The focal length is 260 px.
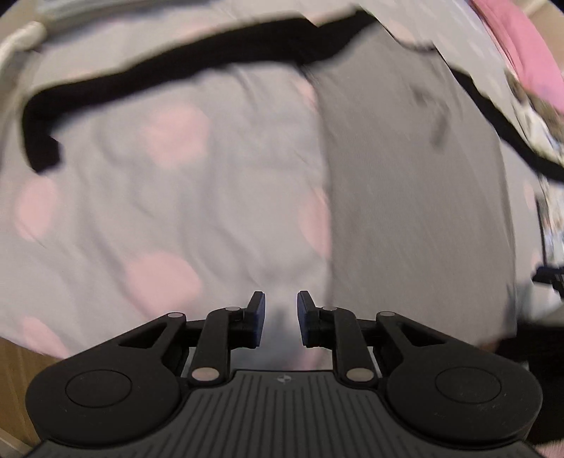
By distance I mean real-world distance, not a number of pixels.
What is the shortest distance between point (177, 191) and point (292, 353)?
0.582 feet

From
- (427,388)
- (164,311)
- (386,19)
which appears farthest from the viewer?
(386,19)

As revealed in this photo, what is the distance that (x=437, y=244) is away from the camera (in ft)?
0.880

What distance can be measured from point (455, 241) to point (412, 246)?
79 mm

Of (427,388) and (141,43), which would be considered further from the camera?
(141,43)

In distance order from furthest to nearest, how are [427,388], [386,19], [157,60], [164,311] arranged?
[386,19] > [157,60] > [164,311] > [427,388]

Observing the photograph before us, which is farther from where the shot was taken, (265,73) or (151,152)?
(265,73)

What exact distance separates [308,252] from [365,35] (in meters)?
0.353

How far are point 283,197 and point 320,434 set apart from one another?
0.210 m

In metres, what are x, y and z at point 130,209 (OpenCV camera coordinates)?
(-0.138, -0.021, 0.203)

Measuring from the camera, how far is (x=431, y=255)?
0.263 m

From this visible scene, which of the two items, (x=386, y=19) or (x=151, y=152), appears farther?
(x=386, y=19)

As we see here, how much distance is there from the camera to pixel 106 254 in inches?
7.57

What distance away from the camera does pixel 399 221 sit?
0.260m

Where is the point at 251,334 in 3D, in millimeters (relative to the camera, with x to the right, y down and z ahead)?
(-13, 38, 91)

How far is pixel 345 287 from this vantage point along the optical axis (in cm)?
23.7

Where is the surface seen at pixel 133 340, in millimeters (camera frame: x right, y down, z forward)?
(-51, 36, 72)

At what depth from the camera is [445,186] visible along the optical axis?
0.944 ft

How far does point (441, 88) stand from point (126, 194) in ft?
1.563

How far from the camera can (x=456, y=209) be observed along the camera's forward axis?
0.941 ft

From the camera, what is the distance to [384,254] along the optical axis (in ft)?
0.818

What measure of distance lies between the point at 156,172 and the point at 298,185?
133 mm

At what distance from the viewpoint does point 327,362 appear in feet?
0.733
